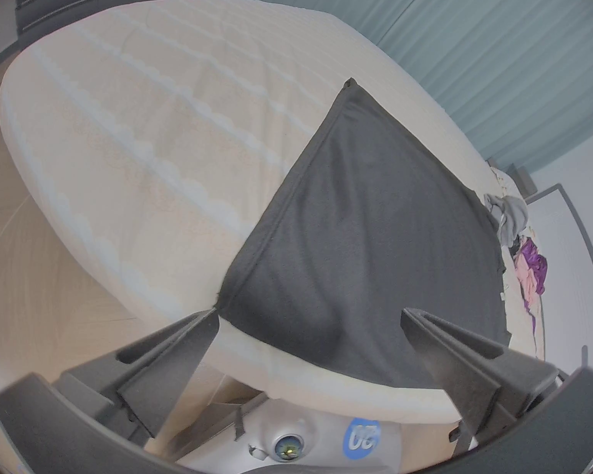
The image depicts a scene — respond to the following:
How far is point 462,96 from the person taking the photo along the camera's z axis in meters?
0.946

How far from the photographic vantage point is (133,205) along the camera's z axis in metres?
0.120

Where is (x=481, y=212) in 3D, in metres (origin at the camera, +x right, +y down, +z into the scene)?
(0.474, -0.051, 0.387)

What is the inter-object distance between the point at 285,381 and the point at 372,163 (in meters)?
0.263

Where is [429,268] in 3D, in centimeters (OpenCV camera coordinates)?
(17.4, 4.5, 22.9)

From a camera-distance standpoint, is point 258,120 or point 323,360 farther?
point 258,120

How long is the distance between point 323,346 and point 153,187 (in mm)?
176

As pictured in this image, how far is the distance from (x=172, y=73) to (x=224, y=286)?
235 millimetres

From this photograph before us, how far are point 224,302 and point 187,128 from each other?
151 mm

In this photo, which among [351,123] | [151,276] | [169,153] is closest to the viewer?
[151,276]

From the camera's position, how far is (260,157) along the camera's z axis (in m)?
0.179

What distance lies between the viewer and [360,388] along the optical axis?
0.151 m

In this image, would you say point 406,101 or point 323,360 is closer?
point 323,360

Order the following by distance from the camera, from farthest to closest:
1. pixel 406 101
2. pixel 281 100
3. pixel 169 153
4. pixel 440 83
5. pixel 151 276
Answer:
pixel 440 83 → pixel 406 101 → pixel 281 100 → pixel 169 153 → pixel 151 276

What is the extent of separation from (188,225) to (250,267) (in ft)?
0.177

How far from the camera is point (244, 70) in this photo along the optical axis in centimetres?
21.0

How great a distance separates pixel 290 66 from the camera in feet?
0.855

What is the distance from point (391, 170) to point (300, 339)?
25.1cm

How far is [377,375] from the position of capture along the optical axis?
15.5 cm

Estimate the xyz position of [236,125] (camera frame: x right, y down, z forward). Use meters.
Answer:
(-0.062, -0.109, 0.177)

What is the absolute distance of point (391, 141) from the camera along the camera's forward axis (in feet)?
0.964

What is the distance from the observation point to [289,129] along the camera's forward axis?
208mm

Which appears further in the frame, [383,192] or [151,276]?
[383,192]
